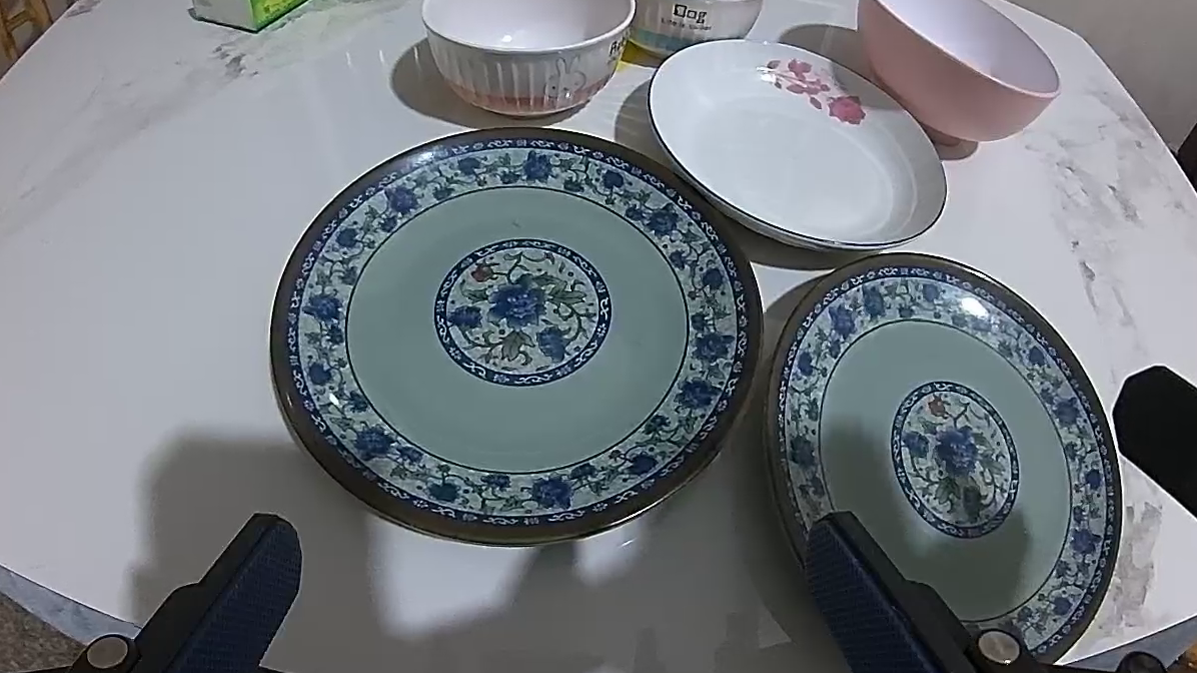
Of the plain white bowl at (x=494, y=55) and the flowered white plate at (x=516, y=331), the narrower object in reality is the plain white bowl.
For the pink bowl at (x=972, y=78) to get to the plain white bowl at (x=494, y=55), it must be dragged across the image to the left.
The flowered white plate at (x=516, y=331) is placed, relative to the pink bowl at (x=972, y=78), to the left in this shot.
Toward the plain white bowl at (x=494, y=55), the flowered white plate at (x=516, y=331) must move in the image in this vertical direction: up.
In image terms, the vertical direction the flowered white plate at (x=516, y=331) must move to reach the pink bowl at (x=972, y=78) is up.
